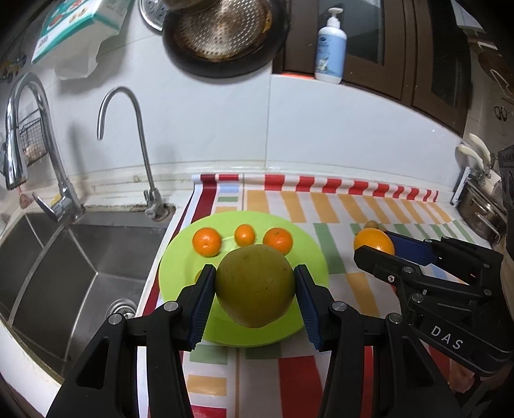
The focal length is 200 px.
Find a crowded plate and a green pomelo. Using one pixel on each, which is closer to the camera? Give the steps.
Crowded plate: at (308, 254), depth ≈ 26.8 cm
Green pomelo: at (255, 286), depth ≈ 9.6 cm
Compare the depths: 9.6 < 26.8
Closer: green pomelo
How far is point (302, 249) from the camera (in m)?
0.277
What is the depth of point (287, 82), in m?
0.306
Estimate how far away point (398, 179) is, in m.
0.430
